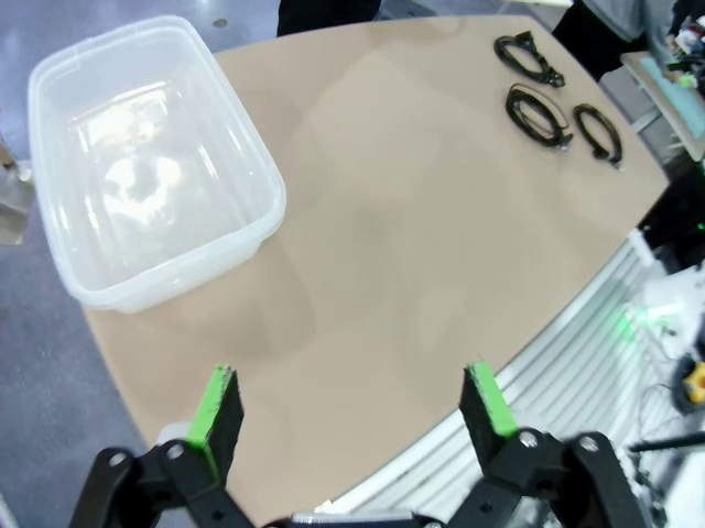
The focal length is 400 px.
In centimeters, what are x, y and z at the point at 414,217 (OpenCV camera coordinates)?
(8.1, -6.8, 50.9)

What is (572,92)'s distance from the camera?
77.9 cm

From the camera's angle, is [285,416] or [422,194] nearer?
[285,416]

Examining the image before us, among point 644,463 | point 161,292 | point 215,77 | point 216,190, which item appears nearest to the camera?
point 161,292

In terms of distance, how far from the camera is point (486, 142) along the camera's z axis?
1.986ft

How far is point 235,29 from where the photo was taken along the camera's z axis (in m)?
1.719

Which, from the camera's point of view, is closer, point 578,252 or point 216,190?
point 216,190

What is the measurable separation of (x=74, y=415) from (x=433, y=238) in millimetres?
1158

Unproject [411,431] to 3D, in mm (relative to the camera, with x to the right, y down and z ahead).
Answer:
(65, 176, 408)

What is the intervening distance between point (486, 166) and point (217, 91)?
408 millimetres

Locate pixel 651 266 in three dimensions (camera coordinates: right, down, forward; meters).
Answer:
(0.800, -0.009, 0.857)

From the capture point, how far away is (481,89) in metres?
0.661

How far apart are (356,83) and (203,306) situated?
40.7cm

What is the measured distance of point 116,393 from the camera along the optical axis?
1022mm

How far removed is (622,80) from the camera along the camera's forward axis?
7.702 feet

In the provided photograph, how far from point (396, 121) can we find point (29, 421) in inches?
52.04

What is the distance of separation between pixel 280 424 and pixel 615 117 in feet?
3.363

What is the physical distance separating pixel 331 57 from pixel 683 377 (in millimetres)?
1090

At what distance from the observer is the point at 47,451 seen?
34.70 inches

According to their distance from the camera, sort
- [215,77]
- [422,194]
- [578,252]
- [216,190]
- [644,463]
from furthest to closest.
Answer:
[644,463] > [578,252] > [422,194] > [216,190] > [215,77]

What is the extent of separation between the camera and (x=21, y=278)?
3.374ft

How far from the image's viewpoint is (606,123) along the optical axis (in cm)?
75.6

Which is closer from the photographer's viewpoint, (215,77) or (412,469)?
(215,77)
